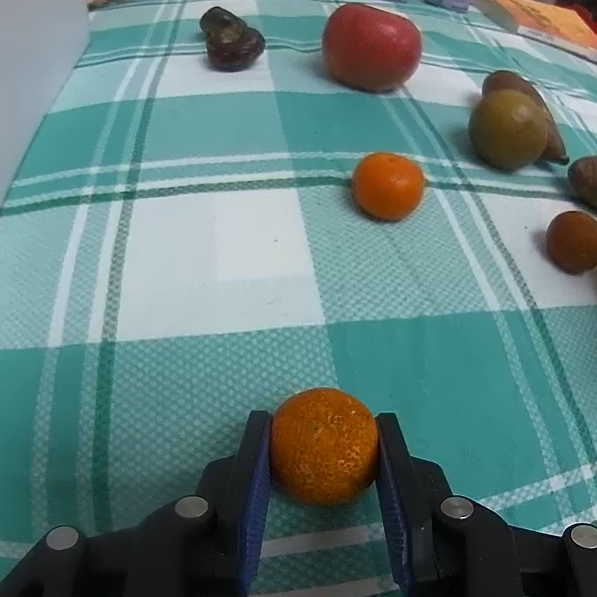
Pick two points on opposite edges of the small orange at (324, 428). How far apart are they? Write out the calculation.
Real span: about 3.2 cm
Opposite edges: (324, 387), (324, 506)
Apparent span = 506 - 387 = 119 px
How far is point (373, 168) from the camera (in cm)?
17.9
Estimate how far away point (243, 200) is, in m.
0.188
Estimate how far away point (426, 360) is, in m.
0.152
